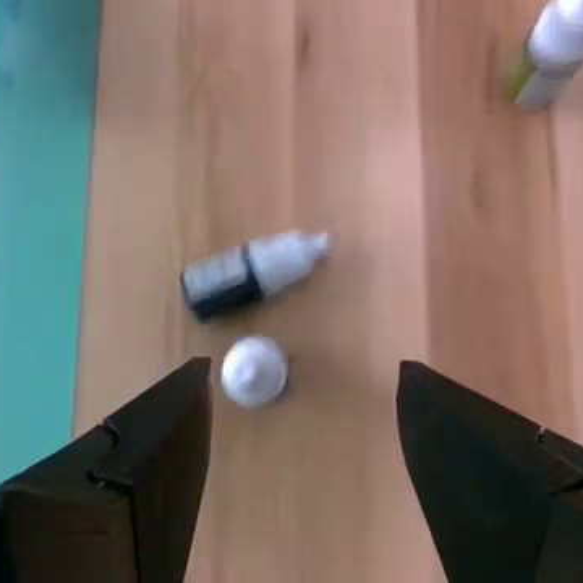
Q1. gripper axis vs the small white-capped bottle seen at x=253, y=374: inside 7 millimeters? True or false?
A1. false

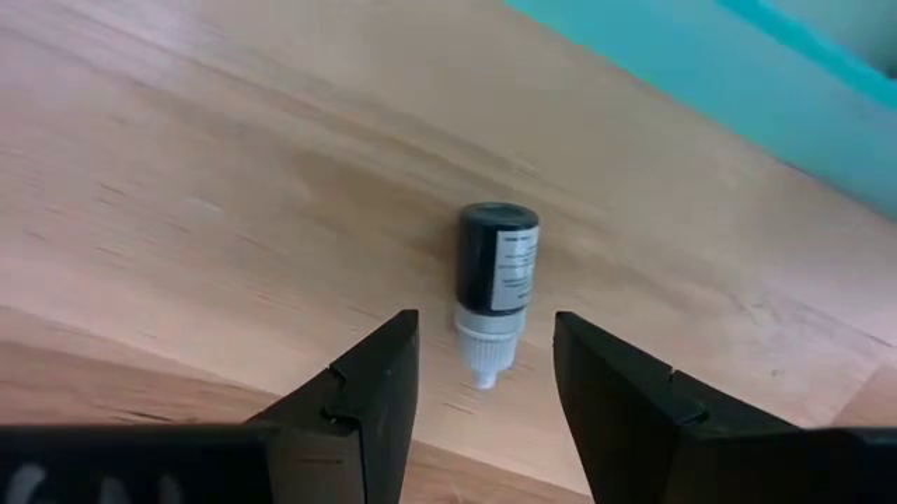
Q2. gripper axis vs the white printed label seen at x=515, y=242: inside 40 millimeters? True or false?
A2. true

